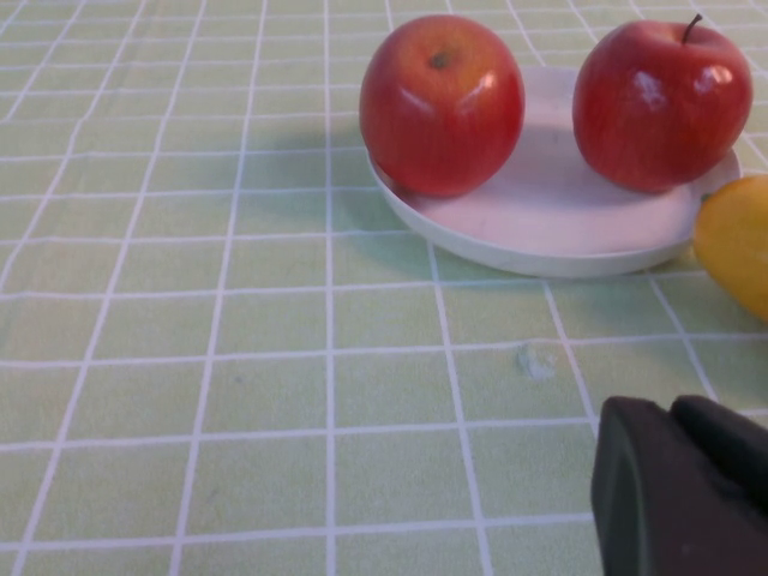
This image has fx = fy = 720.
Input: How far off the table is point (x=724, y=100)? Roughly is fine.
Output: Roughly 6 centimeters.
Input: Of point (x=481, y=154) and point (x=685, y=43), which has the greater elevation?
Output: Point (x=685, y=43).
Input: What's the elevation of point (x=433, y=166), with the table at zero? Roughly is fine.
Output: Roughly 3 centimeters.
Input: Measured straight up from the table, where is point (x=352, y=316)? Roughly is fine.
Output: Roughly 0 centimeters.
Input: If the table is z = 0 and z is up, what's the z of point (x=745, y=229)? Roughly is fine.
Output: Roughly 4 centimeters.
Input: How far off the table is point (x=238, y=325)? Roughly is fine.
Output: Roughly 0 centimeters.
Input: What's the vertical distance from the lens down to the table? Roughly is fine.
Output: Roughly 21 centimeters.
